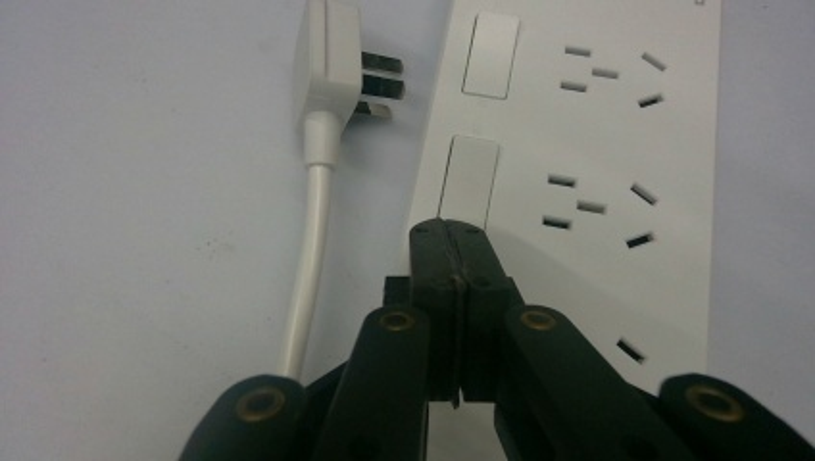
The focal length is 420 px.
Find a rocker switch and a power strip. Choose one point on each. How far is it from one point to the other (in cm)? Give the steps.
Rocker switch: at (468, 179), depth ~ 12.1 cm
Power strip: at (616, 145), depth ~ 12.1 cm
Gap across the image ~ 4.4 cm
Depth gap = 12.1 - 12.1 = 0.0 cm
Total distance = sqrt(gap across the image**2 + depth gap**2) = sqrt(4.4**2 + 0.0**2) = 4.4 cm
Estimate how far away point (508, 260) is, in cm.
11.5
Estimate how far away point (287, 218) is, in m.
0.147
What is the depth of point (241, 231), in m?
0.146
